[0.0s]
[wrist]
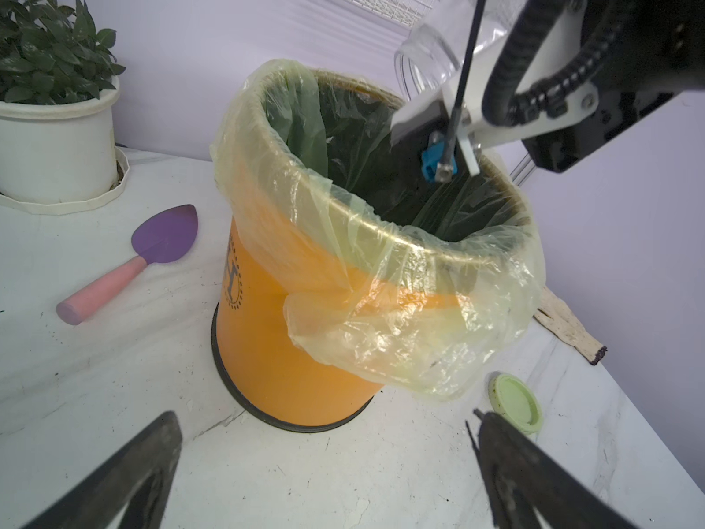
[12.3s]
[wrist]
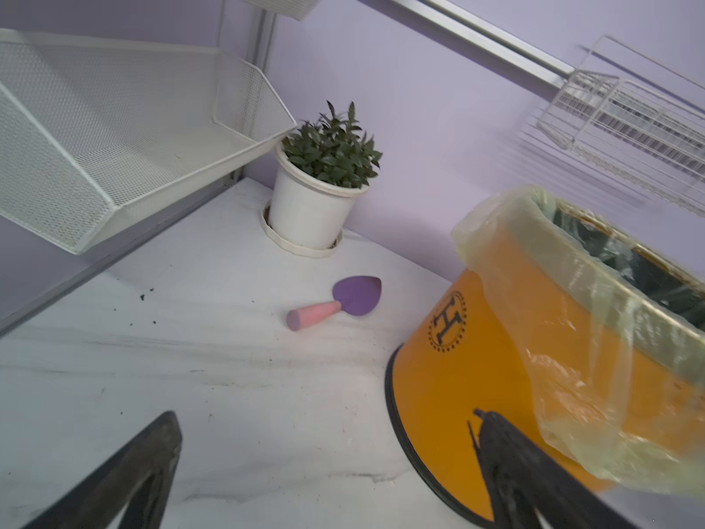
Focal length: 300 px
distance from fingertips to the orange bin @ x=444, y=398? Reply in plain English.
Around 9.4 inches to the orange bin @ x=444, y=398.
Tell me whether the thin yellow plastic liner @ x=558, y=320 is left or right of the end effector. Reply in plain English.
I'd say right.
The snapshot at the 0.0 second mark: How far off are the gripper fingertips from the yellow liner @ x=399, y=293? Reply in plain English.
The gap is 2.7 inches.
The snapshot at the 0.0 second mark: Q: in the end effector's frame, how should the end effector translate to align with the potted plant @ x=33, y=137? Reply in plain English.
Jog 12.3 inches to the left and 2.2 inches up.
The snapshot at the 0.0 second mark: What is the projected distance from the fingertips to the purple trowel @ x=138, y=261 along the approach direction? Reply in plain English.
Close to 10.3 inches.
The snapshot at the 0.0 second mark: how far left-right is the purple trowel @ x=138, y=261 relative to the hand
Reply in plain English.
I'd say 9.5 inches to the left.
